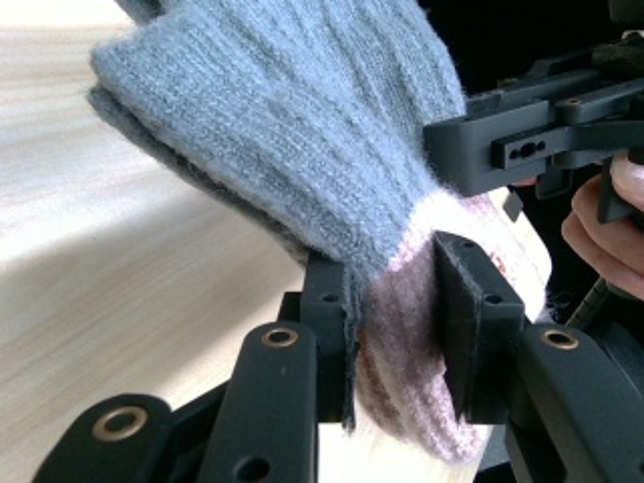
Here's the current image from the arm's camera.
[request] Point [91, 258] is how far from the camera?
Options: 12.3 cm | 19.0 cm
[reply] 19.0 cm
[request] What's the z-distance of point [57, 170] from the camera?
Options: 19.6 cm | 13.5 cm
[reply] 19.6 cm
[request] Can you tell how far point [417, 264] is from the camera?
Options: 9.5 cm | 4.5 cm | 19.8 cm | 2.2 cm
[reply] 9.5 cm
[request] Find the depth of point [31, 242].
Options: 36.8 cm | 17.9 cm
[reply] 17.9 cm
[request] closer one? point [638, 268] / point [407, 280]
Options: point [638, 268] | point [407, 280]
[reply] point [407, 280]
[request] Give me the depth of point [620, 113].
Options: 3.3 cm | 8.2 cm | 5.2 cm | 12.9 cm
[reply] 12.9 cm
